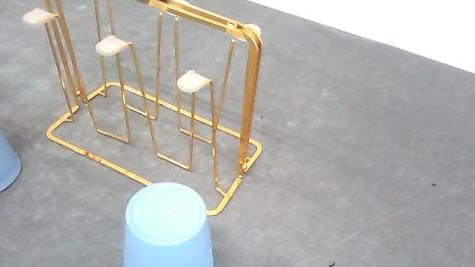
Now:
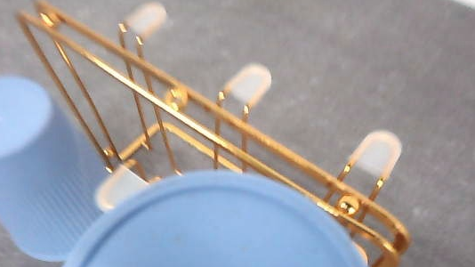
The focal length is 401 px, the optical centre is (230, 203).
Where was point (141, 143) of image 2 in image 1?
[99, 93]
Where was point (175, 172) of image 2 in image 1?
[126, 106]
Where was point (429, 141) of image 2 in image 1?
[293, 88]
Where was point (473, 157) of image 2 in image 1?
[321, 95]
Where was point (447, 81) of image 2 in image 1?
[302, 59]
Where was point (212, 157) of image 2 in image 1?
[151, 99]
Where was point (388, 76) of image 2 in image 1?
[265, 57]
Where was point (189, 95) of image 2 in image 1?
out of view
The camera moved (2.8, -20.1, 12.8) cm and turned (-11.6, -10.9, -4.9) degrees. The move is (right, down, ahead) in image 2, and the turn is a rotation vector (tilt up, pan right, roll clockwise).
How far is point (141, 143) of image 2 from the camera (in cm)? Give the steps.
In image 1: (99, 93)
Lens distortion: small
Corrected for the turn = (99, 93) rotated by (11.6, 10.9, 4.9) degrees = (186, -2)
Shift in y = -2 − 143 = -145 px
Pixels from centre = -2 − 203 = -205 px
Depth = (focal length × move down − pixels from centre × move ahead) ÷ shift = (401 × (-20.1) − (-205) × 12.8) ÷ (-145) = (-8060.1 − (-2624)) ÷ (-145) = -5436.1 ÷ (-145) = 37.5 cm
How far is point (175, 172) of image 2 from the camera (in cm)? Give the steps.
In image 1: (126, 106)
Lens distortion: small
Corrected for the turn = (126, 106) rotated by (11.6, 10.9, 4.9) degrees = (212, 13)
Shift in y = 13 − 172 = -159 px
Pixels from centre = 13 − 203 = -190 px
Depth = (focal length × move down − pixels from centre × move ahead) ÷ shift = (401 × (-20.1) − (-190) × 12.8) ÷ (-159) = (-8060.1 − (-2432)) ÷ (-159) = -5628.1 ÷ (-159) = 35.4 cm
